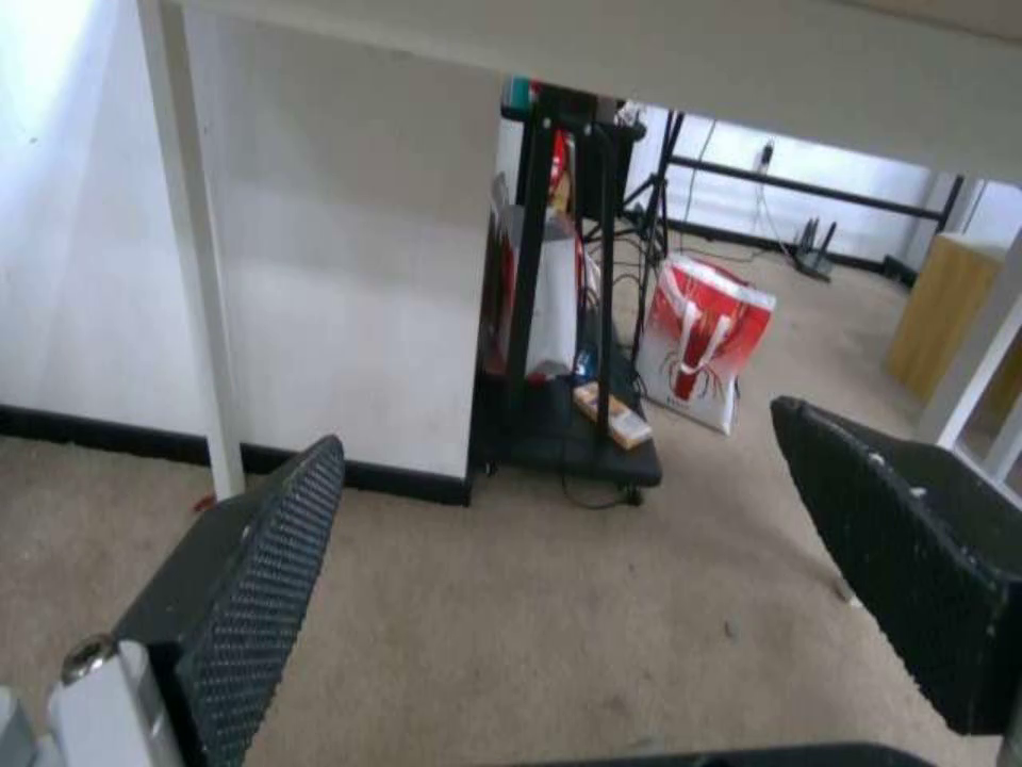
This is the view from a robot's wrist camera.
How wide is the bag @ (708, 317), so I know how far to open the claw? Answer in a sentence.
The bag @ (708, 317) is roughly 27 cm across.
Depth reading at the bag @ (708, 317)? Answer in a sentence.
From where the picture was taken, the bag @ (708, 317) is about 134 cm away.
